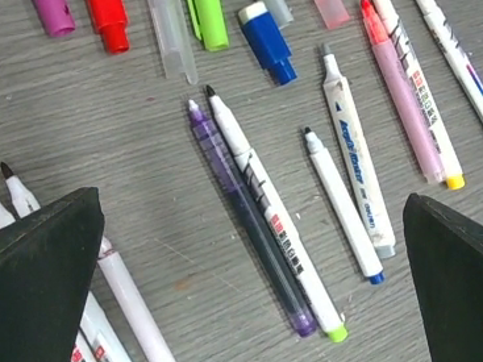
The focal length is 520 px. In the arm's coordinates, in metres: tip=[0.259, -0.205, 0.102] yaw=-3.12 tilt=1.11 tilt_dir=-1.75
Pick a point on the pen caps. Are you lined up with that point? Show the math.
Pen caps: pixel (204, 1)
Going straight down, the gripper lands at: (178, 216)
Gap right in the picture ≈ 0.004 m
Gap up in the picture ≈ 0.096 m
Picture right, in the arm's axes = (cos(yaw), sin(yaw)) = (cos(-3.12), sin(-3.12)) = (-1.000, -0.022)
Picture up, in the arm's axes = (-sin(yaw), cos(yaw)) = (0.022, -1.000)
Move = gap right × picture right + gap up × picture up = 0.004 × (-1.000, -0.022) + 0.096 × (0.022, -1.000) = (-0.002, -0.096) m
Target = tip + move = (0.259, -0.205) + (-0.002, -0.096) = (0.257, -0.301) m
Distance to move = √((-0.002)² + (-0.096)²) = 0.096 m
Lined up (within 0.02 m)? 0.096 ≥ 0.02, so no
